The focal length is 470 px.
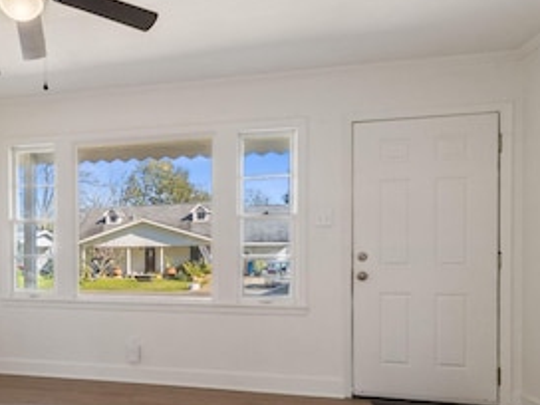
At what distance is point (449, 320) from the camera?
4016mm

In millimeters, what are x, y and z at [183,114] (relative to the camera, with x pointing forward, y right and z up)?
(4104, -783, 749)

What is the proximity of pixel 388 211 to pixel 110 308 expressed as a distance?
2.40 meters

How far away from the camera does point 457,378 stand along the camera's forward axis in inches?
155

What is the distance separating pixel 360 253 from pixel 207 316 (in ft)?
4.28

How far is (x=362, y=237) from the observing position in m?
4.05

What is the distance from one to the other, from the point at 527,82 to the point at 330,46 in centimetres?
142

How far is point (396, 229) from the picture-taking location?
407 cm

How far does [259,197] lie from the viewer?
4.13m

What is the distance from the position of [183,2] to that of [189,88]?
50.6 inches

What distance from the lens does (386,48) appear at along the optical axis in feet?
12.8

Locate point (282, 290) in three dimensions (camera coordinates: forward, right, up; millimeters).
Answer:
(4049, 60, -755)

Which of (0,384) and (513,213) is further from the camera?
(513,213)

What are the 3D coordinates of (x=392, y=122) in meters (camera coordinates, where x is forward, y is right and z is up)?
(4.16, 0.83, 0.58)

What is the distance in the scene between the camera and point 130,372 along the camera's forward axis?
379 cm

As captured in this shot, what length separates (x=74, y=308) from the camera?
386 cm

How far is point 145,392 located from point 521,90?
3570mm

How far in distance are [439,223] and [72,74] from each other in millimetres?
3076

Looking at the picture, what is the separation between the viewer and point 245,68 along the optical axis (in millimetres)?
3969

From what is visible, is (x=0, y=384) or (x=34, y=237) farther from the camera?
(x=34, y=237)
